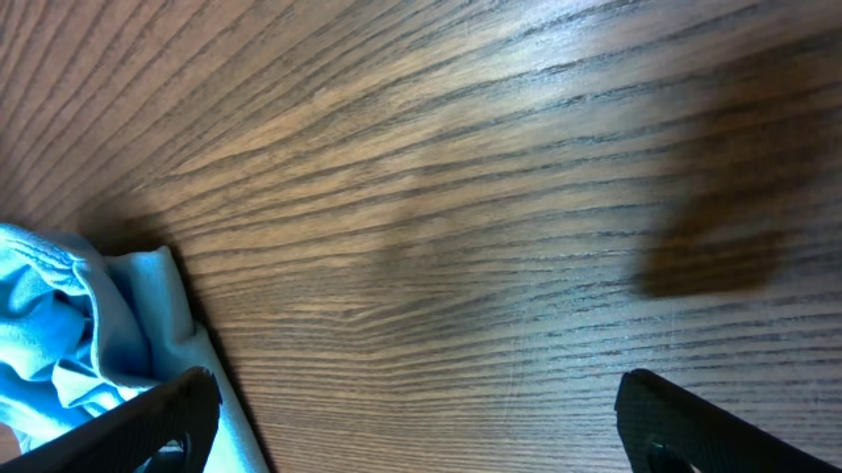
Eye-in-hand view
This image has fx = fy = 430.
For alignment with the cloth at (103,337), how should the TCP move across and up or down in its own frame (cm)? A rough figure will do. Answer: Aligning the claw with the cloth at (103,337) in the gripper frame takes 13 cm to the left and 4 cm down.
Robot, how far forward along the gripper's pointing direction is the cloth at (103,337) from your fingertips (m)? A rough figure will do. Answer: Roughly 0.07 m ahead of the tips.
